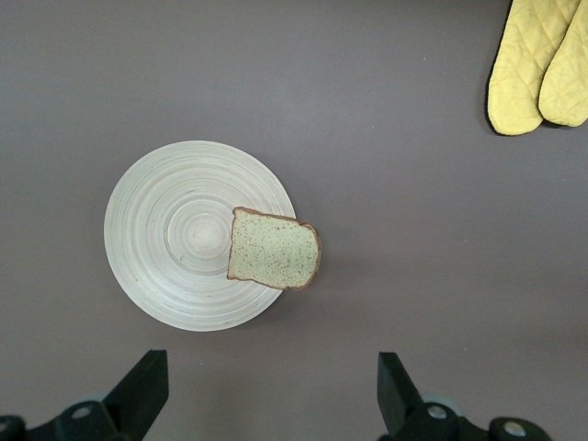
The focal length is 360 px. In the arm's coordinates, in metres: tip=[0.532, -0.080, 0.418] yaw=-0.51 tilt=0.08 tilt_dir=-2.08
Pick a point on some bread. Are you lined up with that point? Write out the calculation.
Bread: pixel (274, 253)
Where the gripper would land: (290, 224)
Offset right in the image: about -0.026 m
Offset up in the image: about -0.044 m
Image right, in the arm's axes = (cos(yaw), sin(yaw)) = (cos(-0.51), sin(-0.51)) = (0.873, -0.488)
Image up, in the arm's axes = (-sin(yaw), cos(yaw)) = (0.488, 0.873)
Move = offset right * image right + offset up * image up = -0.026 * (0.873, -0.488) + (-0.044) * (0.488, 0.873) = (-0.044, -0.026) m
Goal = tip + move = (0.532, -0.080) + (-0.044, -0.026) = (0.488, -0.106) m
Distance to move = sqrt((-0.044)^2 + (-0.026)^2) = 0.051 m
Lined up (within 0.02 m)? 0.051 >= 0.02, so no
